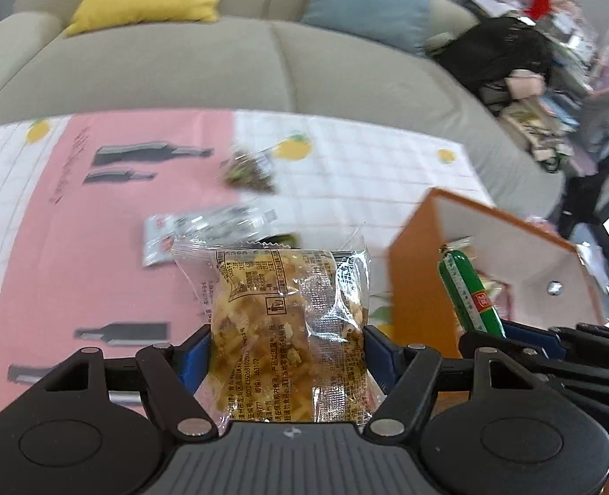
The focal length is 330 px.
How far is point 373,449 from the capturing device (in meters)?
0.05

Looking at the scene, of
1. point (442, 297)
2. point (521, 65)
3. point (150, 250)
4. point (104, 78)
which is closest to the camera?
point (442, 297)

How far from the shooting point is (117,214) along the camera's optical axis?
0.34m

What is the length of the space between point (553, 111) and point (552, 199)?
32.3 cm

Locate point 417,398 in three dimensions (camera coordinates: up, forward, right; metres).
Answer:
(-0.036, 0.069, 0.027)

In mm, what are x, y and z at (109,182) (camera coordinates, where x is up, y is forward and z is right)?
(87, 369, -254)

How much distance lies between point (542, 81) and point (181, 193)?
3.883ft

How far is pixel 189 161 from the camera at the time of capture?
423 millimetres

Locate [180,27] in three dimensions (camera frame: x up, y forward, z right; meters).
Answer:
(0.586, 0.678, -0.322)

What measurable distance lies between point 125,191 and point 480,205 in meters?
0.43

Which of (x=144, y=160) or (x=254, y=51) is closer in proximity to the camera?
(x=144, y=160)

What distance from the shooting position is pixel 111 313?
0.916 ft

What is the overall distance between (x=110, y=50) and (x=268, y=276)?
0.78 metres

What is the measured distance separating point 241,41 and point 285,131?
405mm

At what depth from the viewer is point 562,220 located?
110.2 centimetres

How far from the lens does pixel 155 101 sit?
500 millimetres

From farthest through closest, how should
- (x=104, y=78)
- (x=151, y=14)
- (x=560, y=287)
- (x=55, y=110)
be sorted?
(x=151, y=14)
(x=104, y=78)
(x=55, y=110)
(x=560, y=287)

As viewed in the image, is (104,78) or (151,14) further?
(151,14)

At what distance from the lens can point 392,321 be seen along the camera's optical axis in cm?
34.9

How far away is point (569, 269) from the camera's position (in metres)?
0.38

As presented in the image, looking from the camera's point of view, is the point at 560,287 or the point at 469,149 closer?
the point at 560,287

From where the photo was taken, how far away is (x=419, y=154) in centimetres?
58.9

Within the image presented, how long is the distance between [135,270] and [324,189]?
0.891ft
